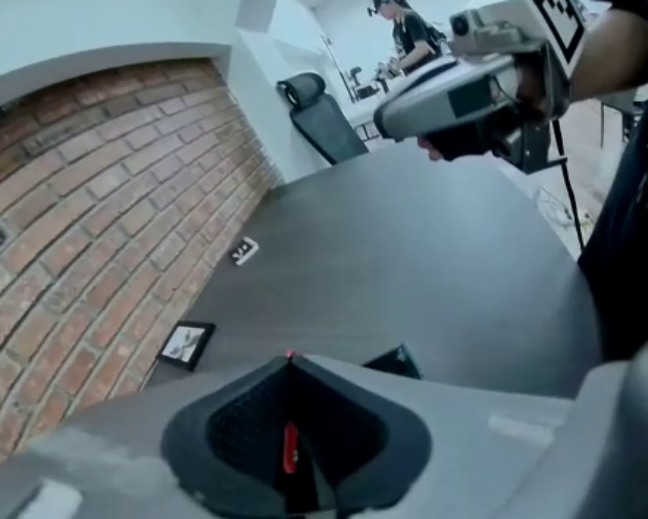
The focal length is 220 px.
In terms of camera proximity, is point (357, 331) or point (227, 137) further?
point (227, 137)

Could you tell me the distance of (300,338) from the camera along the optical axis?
1.138 ft

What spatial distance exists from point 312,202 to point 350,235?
0.824 ft

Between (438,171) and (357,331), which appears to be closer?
(357,331)

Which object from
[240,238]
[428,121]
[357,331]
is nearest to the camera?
[428,121]

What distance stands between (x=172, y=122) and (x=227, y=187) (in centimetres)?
29.7

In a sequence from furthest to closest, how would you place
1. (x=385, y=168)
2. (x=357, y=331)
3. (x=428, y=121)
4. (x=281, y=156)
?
(x=281, y=156), (x=385, y=168), (x=357, y=331), (x=428, y=121)

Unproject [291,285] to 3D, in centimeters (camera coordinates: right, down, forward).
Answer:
(-6.4, 5.4, 44.5)

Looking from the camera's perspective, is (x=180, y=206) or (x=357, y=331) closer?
(x=357, y=331)

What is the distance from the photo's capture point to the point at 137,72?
0.397 m

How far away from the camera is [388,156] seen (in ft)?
2.247

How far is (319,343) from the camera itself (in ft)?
1.076

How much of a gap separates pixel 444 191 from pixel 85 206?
2.576ft

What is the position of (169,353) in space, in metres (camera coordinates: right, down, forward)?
(-0.342, 0.224, 0.412)

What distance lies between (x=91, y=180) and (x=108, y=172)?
0.047 metres

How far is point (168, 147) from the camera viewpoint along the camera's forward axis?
516 mm

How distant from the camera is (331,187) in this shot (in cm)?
69.7

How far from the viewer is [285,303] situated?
41.6 centimetres

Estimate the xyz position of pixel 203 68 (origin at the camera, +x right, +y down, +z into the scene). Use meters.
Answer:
(-0.481, -0.823, 0.661)

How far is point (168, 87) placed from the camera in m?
0.509

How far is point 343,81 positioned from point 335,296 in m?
3.733

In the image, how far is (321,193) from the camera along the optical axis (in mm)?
695

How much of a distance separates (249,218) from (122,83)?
0.636 m
